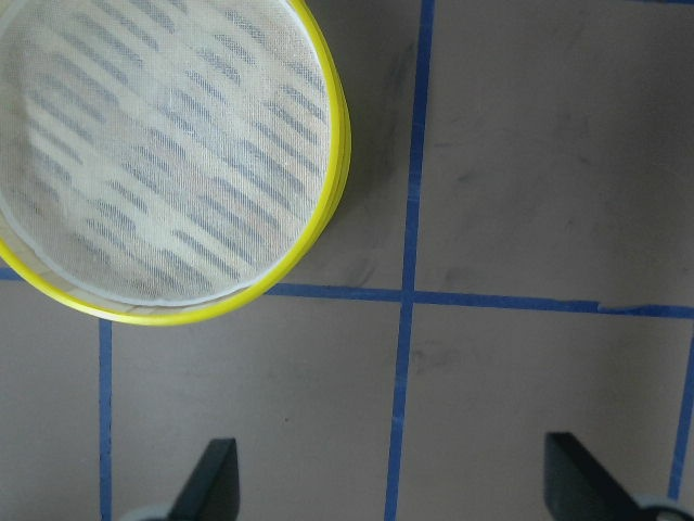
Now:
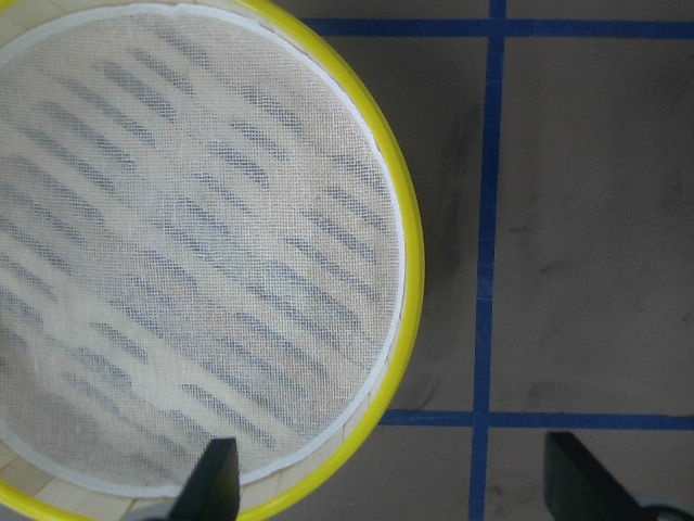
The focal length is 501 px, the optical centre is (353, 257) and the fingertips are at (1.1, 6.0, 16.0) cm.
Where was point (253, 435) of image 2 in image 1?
[223, 270]
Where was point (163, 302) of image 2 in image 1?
[160, 166]
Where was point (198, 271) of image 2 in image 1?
[187, 144]
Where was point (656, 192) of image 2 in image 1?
[550, 120]
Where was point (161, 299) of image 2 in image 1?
[158, 164]
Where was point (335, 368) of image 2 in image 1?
[284, 221]
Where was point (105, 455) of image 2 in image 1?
[114, 279]
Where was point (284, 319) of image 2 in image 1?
[249, 183]
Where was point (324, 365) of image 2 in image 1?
[277, 218]
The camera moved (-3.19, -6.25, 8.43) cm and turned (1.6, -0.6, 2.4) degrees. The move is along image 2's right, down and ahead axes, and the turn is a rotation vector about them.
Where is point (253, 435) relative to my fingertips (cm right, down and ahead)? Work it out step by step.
In image 1: (223, 270)
Lens distortion: small
Without the rotation = (223, 270) rotated by (-1.6, 0.6, -2.4) degrees = (229, 289)
Disparity in y = 289 - 435 = -146 px
Pixels from centre = 289 - 257 = 32 px
Depth = (focal length * move down - pixels from centre * move ahead) / disparity = (501 * (-6.25) - 32 * 8.43) / (-146) = (-3131.25 - 269.76) / (-146) = -3401.01 / (-146) = 23.3 cm
Right of the camera = (x - centre x) * depth / focal length = (253 - 353) * 23.3 / 501 = -4.7 cm
Down from the camera = (y - centre y) * depth / focal length = (435 - 257) * 23.3 / 501 = 8.3 cm
Offset = (right, down, depth) - fingertips = (-4.7, 8.3, 23.3) - (1.1, 6.0, 16.0) = (-5.8, 2.3, 7.3) cm
Between the fingers? no
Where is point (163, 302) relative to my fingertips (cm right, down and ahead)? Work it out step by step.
In image 1: (160, 166)
Lens distortion: small
Without the rotation = (160, 166) rotated by (-1.6, 0.6, -2.4) degrees = (164, 189)
Disparity in y = 189 - 302 = -113 px
Pixels from centre = 189 - 257 = -68 px
Depth = (focal length * move down - pixels from centre * move ahead) / disparity = (501 * (-6.25) - (-68) * 8.43) / (-113) = (-3131.25 - (-573.24)) / (-113) = -2558.01 / (-113) = 22.6 cm
Right of the camera = (x - centre x) * depth / focal length = (163 - 353) * 22.6 / 501 = -8.6 cm
Down from the camera = (y - centre y) * depth / focal length = (302 - 257) * 22.6 / 501 = 2.0 cm
Offset = (right, down, depth) - fingertips = (-8.6, 2.0, 22.6) - (1.1, 6.0, 16.0) = (-9.7, -4.0, 6.6) cm
Between the fingers? no
